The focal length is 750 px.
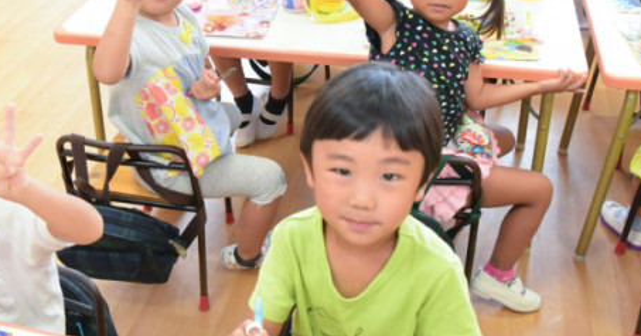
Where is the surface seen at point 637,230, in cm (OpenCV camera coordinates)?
(105, 21, 262)

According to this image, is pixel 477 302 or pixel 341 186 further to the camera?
pixel 477 302

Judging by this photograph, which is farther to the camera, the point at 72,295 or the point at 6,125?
the point at 72,295

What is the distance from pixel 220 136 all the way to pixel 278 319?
941 mm

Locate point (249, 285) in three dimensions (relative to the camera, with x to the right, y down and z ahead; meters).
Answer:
(-0.23, 0.38, 2.43)

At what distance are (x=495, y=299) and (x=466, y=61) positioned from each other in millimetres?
770

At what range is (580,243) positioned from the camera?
8.43ft

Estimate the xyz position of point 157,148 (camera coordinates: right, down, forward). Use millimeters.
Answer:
(-412, -50, 1856)

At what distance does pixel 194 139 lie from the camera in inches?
80.4

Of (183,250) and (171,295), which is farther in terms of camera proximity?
(171,295)

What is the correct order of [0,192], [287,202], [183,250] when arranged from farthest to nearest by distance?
[287,202] → [183,250] → [0,192]

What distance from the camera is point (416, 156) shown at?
47.7 inches

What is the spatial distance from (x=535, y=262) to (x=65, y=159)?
61.7 inches

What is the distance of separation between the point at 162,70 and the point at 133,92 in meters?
0.10

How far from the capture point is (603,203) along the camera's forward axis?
2617mm

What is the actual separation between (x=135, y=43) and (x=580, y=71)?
1.23 meters

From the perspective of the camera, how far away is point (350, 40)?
232cm

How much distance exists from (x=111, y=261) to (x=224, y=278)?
53 cm

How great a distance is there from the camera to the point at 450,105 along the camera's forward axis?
2.13m

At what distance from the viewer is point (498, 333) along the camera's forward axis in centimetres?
230

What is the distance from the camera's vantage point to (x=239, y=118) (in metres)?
2.42

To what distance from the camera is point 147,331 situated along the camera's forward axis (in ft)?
7.38

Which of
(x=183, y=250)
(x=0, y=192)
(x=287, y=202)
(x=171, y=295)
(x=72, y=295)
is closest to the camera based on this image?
(x=0, y=192)
